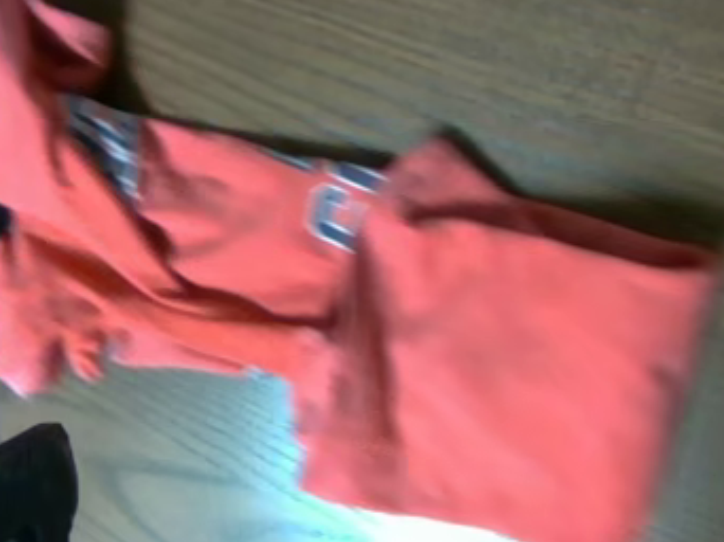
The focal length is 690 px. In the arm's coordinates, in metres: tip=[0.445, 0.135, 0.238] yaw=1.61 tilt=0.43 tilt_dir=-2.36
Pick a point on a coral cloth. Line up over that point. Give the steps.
Coral cloth: pixel (473, 320)
Where the gripper would land: (552, 246)
Error right in the picture ≈ -0.037 m
Error up in the picture ≈ -0.039 m
Picture right, in the arm's axes = (cos(yaw), sin(yaw)) = (cos(1.61), sin(1.61)) = (-0.039, 0.999)
Picture up, in the arm's axes = (-sin(yaw), cos(yaw)) = (-0.999, -0.039)
Move = error right × picture right + error up × picture up = -0.037 × (-0.039, 0.999) + (-0.039) × (-0.999, -0.039) = (0.040, -0.035) m
Goal = tip + move = (0.445, 0.135) + (0.040, -0.035) = (0.485, 0.100) m
Length of the move = √(0.040² + (-0.035)²) = 0.053 m
Already lined up (within 0.02 m)? 0.053 ≥ 0.02, so no
